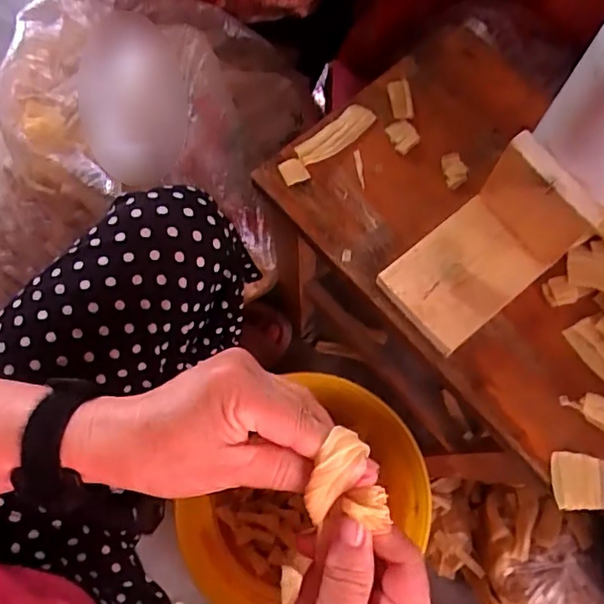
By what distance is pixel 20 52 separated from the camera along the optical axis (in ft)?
1.78

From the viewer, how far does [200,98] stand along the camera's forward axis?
0.55 meters

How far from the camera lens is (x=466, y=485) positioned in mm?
775

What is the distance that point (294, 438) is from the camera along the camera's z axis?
0.871 feet

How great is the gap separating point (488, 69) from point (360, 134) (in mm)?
154

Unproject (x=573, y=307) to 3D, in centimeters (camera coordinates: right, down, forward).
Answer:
(20.3, 0.5, 41.8)

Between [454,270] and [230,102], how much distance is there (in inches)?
11.49

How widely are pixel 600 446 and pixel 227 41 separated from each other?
57.1cm

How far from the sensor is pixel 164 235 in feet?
1.32

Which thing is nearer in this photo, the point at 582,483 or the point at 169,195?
the point at 582,483

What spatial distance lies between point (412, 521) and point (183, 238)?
386mm

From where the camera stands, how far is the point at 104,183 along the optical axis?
553 mm

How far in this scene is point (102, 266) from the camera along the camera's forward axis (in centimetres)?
39.3

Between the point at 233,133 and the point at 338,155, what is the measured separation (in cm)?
17.6

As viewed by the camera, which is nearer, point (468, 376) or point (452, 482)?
point (468, 376)

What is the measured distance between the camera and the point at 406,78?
1.635ft

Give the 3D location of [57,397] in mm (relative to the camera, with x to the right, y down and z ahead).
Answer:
(-124, 49, 283)

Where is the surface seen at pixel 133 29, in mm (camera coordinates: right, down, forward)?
(-185, -299, 619)

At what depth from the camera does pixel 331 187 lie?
18.02 inches

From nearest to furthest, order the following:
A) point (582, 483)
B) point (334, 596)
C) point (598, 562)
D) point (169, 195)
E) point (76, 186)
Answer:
point (334, 596), point (582, 483), point (169, 195), point (76, 186), point (598, 562)

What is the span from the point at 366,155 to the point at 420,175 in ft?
0.15

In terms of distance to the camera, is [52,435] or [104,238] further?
[104,238]

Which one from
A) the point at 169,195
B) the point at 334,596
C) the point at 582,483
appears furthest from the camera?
the point at 169,195
